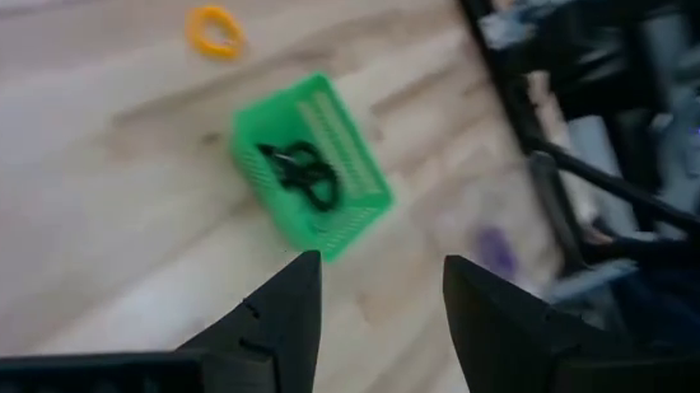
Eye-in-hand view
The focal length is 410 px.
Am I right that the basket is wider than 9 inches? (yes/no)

no

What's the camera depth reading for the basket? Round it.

The depth is 17 inches.

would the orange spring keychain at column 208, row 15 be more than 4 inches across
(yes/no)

no

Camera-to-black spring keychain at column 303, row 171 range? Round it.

The depth is 17 inches.

